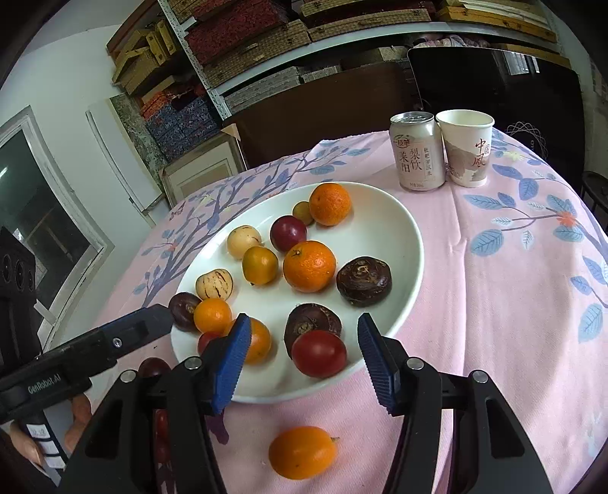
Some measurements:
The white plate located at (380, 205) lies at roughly 0.222 meters from the camera.
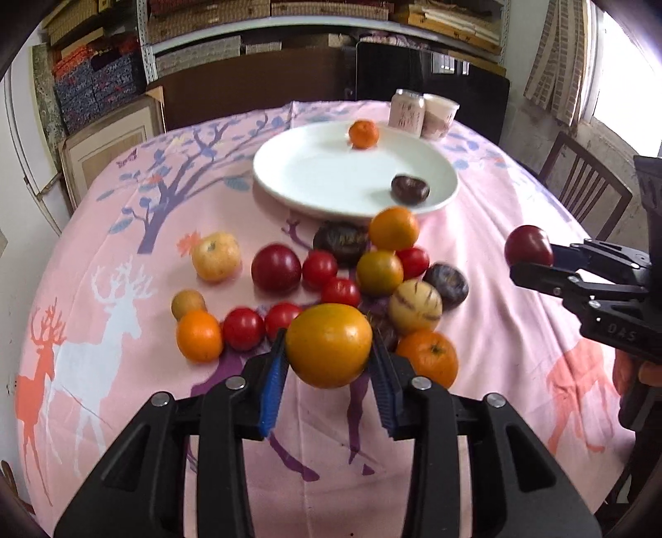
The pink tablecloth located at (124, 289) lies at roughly 0.195 meters from the camera.
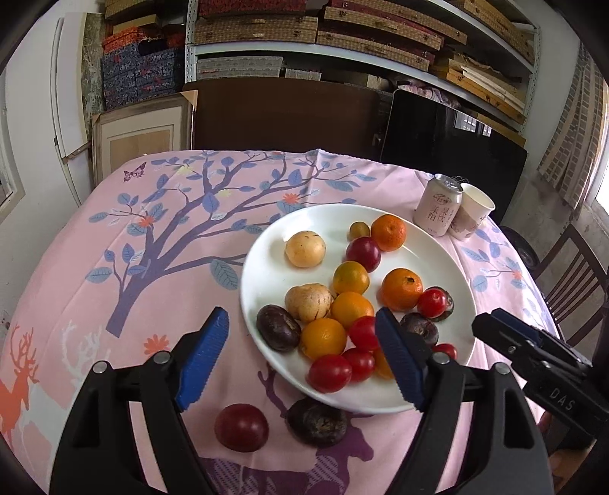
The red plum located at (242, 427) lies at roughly 0.117 meters from the camera.
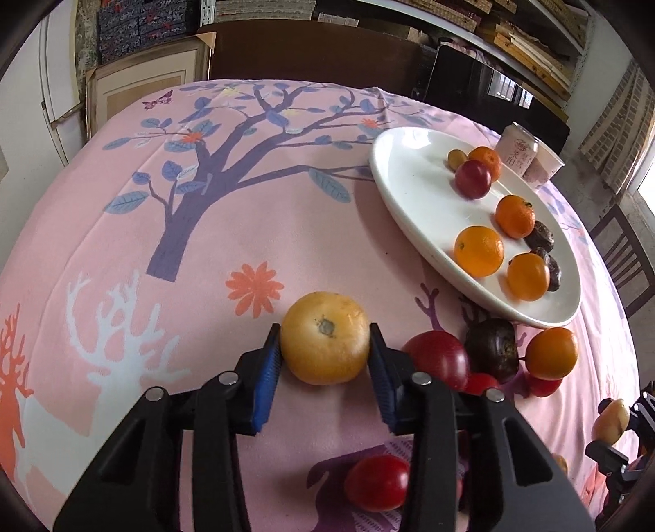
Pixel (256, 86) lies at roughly 0.317 meters from the camera.
